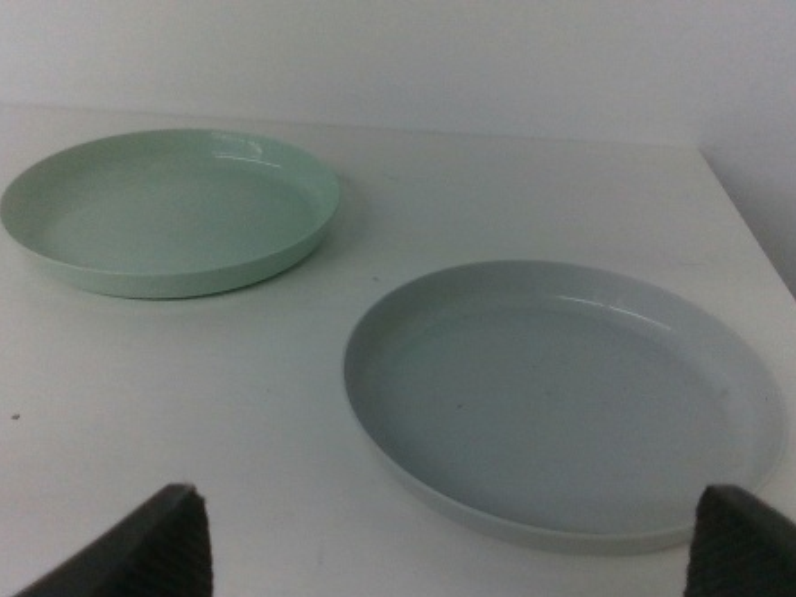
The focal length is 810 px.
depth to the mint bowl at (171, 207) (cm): 50.8
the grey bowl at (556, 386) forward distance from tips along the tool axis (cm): 24.6
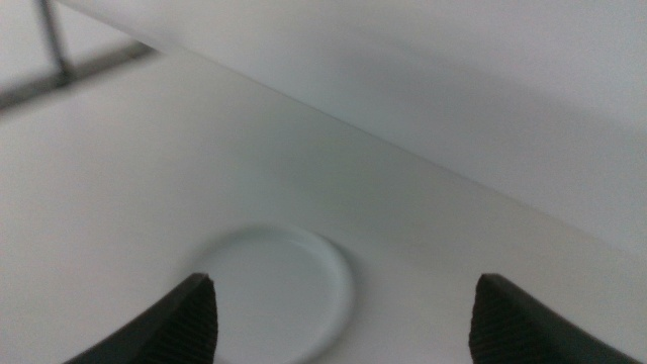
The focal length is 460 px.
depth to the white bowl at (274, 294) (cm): 50.6
